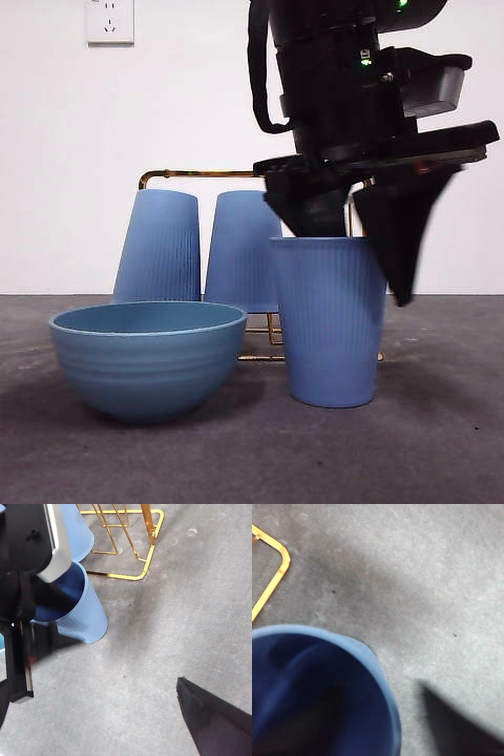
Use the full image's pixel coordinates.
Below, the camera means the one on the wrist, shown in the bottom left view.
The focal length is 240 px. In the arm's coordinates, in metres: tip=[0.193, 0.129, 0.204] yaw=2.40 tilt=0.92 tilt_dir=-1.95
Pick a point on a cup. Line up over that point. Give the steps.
Cup: at (84, 614)
Where the gripper would land: (161, 722)
Error right in the picture ≈ -0.054 m
Error up in the picture ≈ 0.105 m
Picture right, in the arm's axes = (cos(yaw), sin(yaw)) = (cos(2.40), sin(2.40)) = (-0.737, 0.675)
Picture up, in the arm's axes = (-sin(yaw), cos(yaw)) = (-0.675, -0.737)
Move = error right × picture right + error up × picture up = -0.054 × (-0.737, 0.675) + 0.105 × (-0.675, -0.737) = (-0.031, -0.114) m
Target = tip + move = (0.193, 0.129) + (-0.031, -0.114) = (0.162, 0.015) m
Length of the move = √((-0.031)² + (-0.114)²) = 0.118 m
Lined up before moving (within 0.02 m)? 0.118 ≥ 0.02, so no
